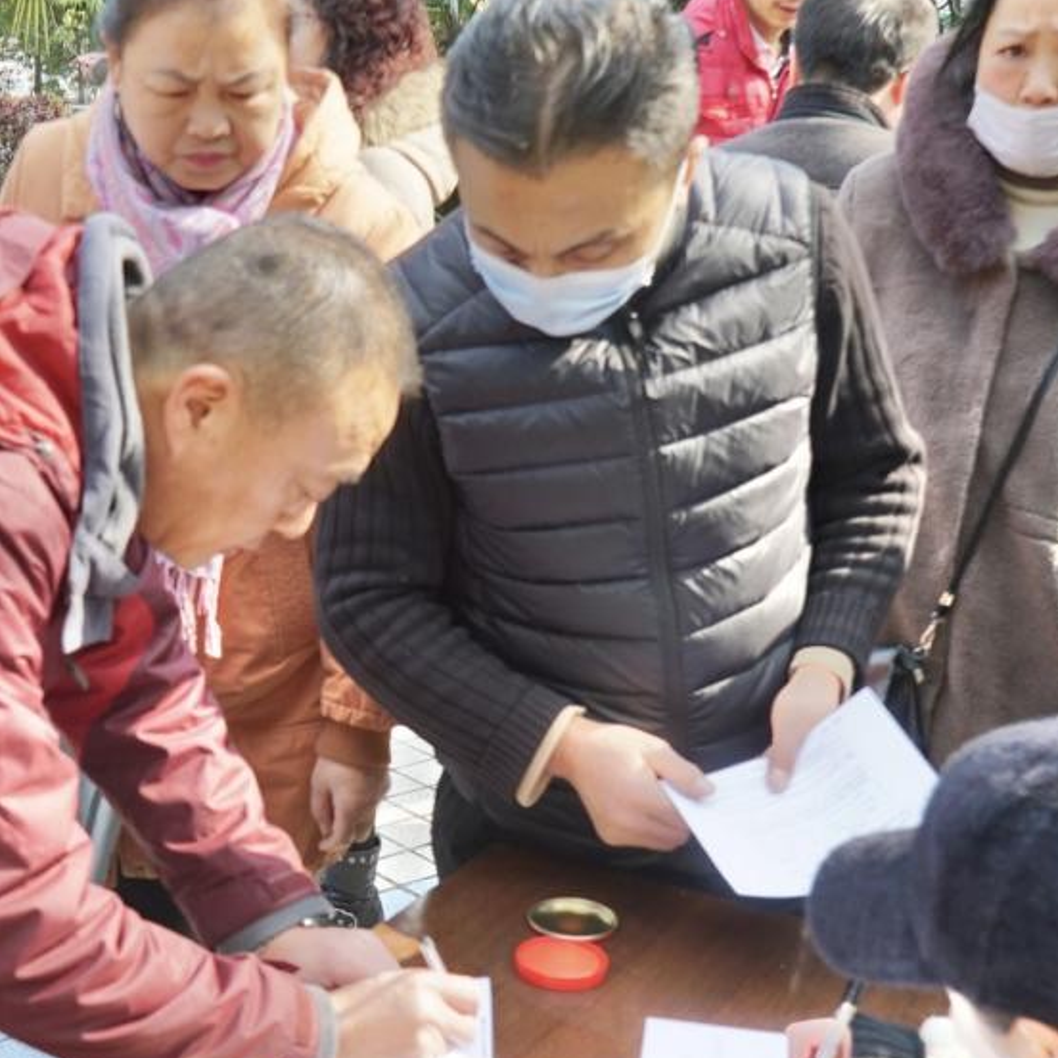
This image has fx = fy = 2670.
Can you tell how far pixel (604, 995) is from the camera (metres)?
Approximately 1.964 m.

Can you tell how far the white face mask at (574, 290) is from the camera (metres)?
Approximately 1.991 m.

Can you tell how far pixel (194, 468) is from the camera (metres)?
Approximately 1.778 m.

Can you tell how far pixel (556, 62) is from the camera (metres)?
Approximately 1.886 m.

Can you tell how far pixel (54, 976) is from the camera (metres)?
Approximately 1.662 m.

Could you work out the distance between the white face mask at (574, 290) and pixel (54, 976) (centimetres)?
Approximately 69.0 cm.

